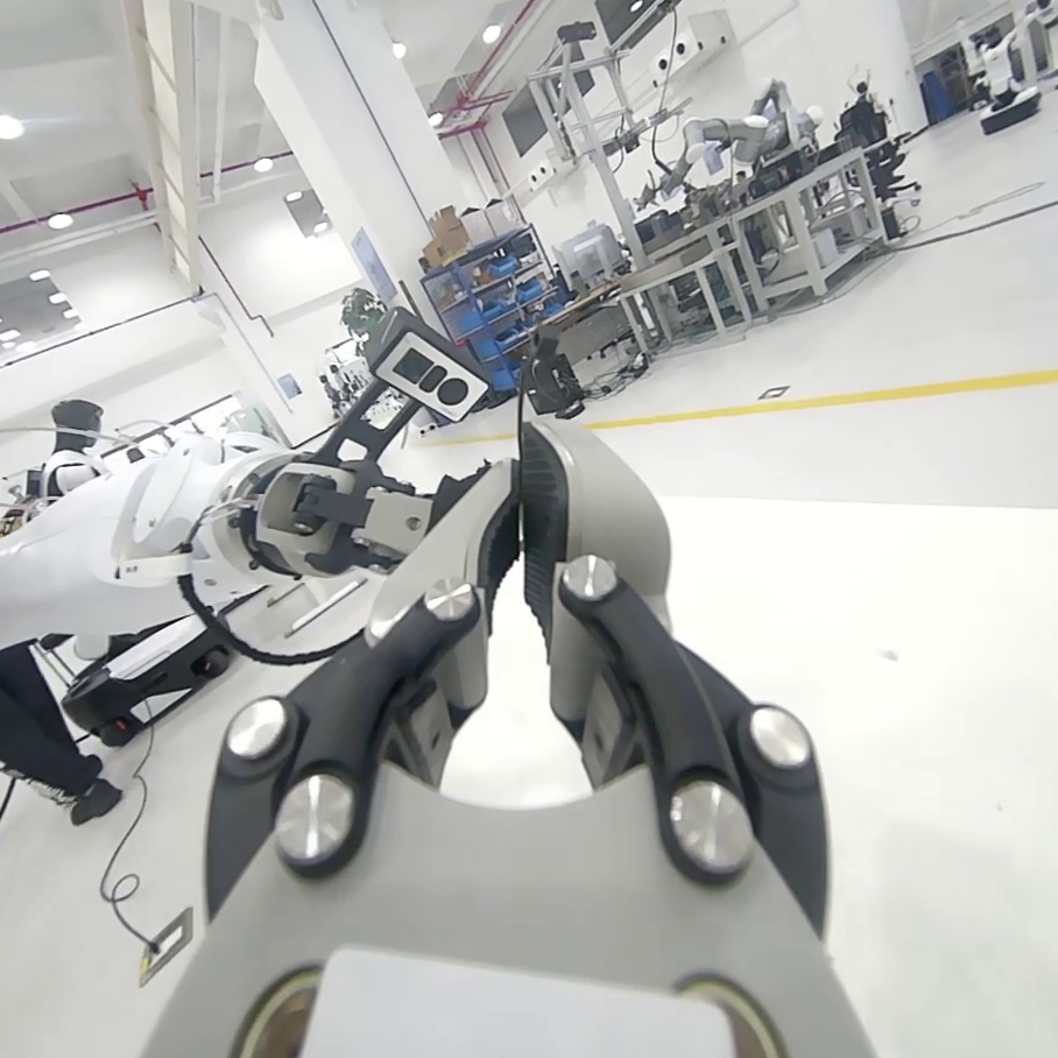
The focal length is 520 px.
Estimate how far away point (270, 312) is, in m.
6.512
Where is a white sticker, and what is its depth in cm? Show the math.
Location: (403, 1030)
Endpoints: (309, 1028), (728, 1028)
Apparent size = 728 - 309 = 419 px
True size: about 3.5 cm
Distance from the camera = focal length * true size / apparent size = 520 * 3.5 / 419 = 4.3 cm
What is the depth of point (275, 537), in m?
0.235
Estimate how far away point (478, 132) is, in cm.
638.2
